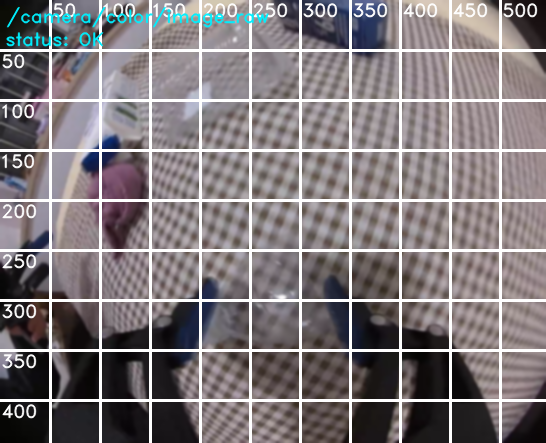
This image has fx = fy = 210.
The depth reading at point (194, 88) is 20 centimeters.
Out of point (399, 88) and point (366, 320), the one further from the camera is point (399, 88).
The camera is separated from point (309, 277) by 13 centimeters.
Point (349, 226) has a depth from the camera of 12 centimeters.
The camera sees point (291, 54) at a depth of 16 centimeters.
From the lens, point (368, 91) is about 13 centimeters away.
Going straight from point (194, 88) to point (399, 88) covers 21 centimeters.
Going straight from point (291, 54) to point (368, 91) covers 9 centimeters.
